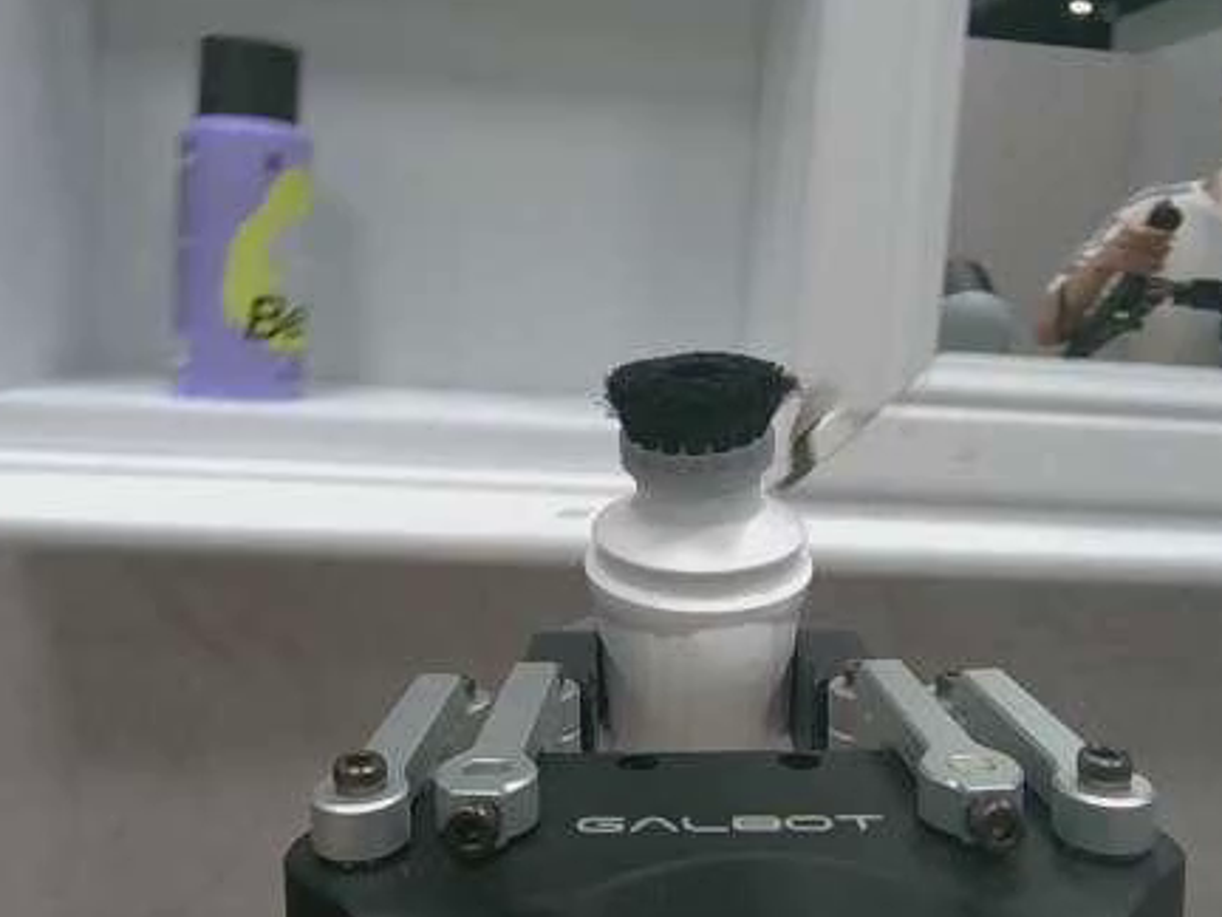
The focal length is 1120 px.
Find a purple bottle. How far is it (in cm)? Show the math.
Location: (244, 179)
Edges: (240, 398), (247, 41)
Size in the image = sqrt((247 - 240)^2 + (398 - 41)^2) = 357 px
Physical size: about 11.8 cm
Depth = focal length * physical size / size in the image = 1120 * 11.8 / 357 = 37.0 cm
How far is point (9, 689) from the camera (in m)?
0.461
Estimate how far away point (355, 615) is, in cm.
46.8
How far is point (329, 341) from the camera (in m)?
0.456
